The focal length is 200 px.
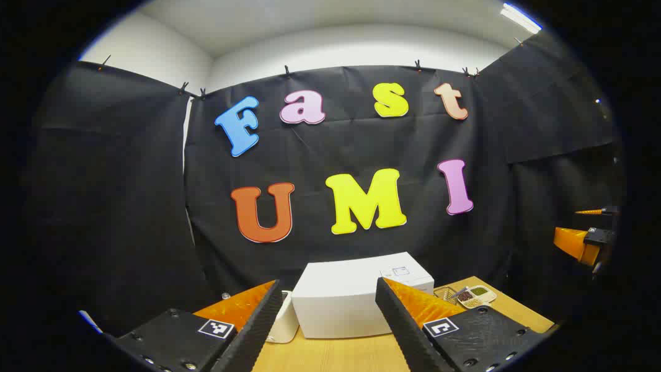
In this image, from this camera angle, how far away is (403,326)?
0.08m

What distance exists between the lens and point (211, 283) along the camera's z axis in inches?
29.50

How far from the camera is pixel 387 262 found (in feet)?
1.98

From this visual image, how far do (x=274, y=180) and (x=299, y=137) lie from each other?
25.0cm

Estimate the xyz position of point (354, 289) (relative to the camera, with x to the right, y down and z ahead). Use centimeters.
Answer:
(6.1, 30.4, 44.5)

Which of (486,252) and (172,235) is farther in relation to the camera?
(486,252)

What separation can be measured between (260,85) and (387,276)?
114.8 cm

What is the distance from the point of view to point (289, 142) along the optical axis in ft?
2.88

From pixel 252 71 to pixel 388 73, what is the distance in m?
0.81

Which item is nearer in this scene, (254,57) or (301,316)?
(301,316)

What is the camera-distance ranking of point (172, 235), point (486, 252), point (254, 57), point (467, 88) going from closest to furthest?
point (172, 235)
point (486, 252)
point (467, 88)
point (254, 57)

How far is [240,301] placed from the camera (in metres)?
0.10

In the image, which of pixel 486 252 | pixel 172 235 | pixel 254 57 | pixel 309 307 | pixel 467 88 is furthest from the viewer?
pixel 254 57

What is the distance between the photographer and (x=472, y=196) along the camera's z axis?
0.81m

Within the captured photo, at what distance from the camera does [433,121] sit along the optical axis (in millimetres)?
870

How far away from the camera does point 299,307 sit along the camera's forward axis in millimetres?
436

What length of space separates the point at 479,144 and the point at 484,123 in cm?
16.3

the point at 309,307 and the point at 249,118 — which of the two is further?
the point at 249,118

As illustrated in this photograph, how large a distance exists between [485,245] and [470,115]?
808mm

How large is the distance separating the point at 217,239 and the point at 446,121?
1.32 meters

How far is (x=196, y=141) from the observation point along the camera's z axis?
0.84 meters

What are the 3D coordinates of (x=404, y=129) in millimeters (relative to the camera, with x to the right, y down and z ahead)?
(361, -315, 888)

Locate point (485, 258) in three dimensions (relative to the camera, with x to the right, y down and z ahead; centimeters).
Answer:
(82.8, 42.9, 74.5)
